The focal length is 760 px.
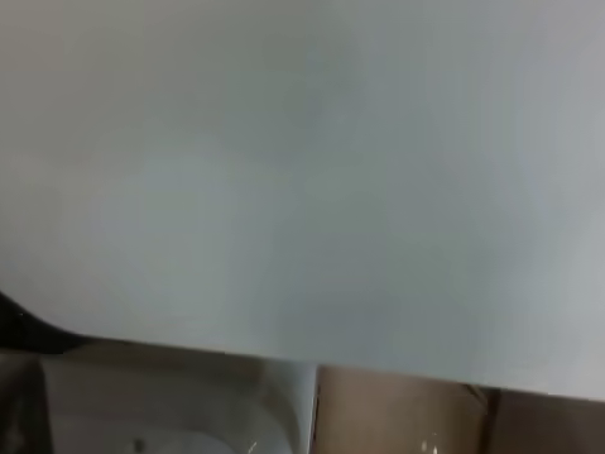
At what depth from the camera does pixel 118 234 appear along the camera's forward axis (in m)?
0.304

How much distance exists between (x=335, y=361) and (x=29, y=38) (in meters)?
0.172

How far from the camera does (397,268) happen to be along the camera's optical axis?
0.970 ft

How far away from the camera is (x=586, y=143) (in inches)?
10.79

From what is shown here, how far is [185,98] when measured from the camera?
0.935ft

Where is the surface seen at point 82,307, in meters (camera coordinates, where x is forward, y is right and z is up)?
(0.316, -0.091, -0.033)

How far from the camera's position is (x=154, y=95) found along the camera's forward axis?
11.25 inches

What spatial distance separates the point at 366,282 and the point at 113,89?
0.122 meters

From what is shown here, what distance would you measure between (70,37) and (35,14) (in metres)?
0.015

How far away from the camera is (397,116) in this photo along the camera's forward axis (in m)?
0.278

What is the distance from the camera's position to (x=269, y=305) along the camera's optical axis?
30.6 cm

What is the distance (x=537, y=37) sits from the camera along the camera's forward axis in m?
0.265

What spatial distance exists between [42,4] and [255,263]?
0.125 metres

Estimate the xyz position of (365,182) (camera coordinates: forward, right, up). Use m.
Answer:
(0.286, 0.024, 0.017)

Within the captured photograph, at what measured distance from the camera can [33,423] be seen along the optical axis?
115 millimetres

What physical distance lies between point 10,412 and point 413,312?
0.694ft

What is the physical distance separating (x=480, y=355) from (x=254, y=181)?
0.113m

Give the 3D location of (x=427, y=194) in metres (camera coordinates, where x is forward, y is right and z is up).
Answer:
(0.285, 0.047, 0.012)
